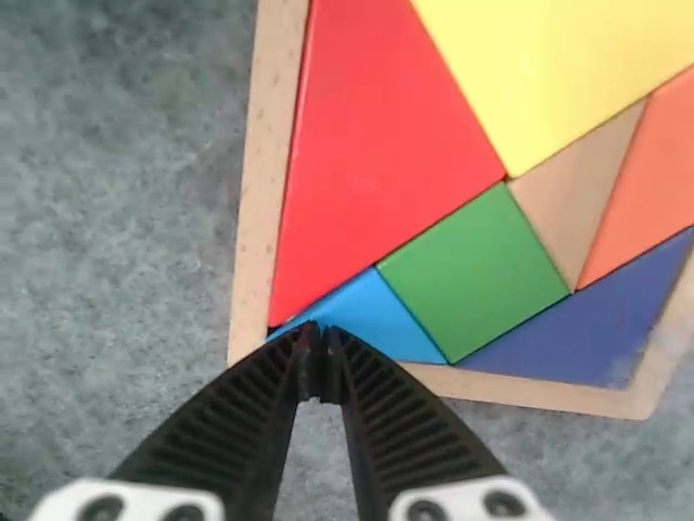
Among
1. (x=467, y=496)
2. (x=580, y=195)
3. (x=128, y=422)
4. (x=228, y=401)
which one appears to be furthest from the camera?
(x=128, y=422)

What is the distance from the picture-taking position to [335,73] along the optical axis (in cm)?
10.7

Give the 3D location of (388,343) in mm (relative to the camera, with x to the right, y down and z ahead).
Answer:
(13, 24, 135)

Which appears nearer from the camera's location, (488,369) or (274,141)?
(274,141)

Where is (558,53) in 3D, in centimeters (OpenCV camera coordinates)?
(4.7, -4.3, 10.7)

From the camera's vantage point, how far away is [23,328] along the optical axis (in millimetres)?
142

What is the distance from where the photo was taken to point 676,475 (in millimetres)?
164

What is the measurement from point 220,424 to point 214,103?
2.89 inches

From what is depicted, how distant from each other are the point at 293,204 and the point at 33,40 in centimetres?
7.0

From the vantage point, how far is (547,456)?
0.160 meters

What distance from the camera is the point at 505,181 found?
0.119 metres

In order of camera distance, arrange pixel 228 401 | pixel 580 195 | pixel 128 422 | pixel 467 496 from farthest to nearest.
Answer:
pixel 128 422
pixel 580 195
pixel 228 401
pixel 467 496

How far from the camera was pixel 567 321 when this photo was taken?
0.134m

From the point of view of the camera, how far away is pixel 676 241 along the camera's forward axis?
12.6 cm

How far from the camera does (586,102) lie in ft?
0.364

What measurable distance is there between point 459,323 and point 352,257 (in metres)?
0.035

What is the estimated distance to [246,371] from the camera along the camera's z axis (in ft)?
0.347

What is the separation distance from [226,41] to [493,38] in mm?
59

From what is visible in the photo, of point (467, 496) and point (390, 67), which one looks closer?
point (467, 496)

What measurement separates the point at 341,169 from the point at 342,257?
0.88 inches

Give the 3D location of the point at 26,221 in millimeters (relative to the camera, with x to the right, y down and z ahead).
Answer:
(-82, -9, 129)

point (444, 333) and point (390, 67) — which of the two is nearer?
point (390, 67)

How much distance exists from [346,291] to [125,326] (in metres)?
0.065
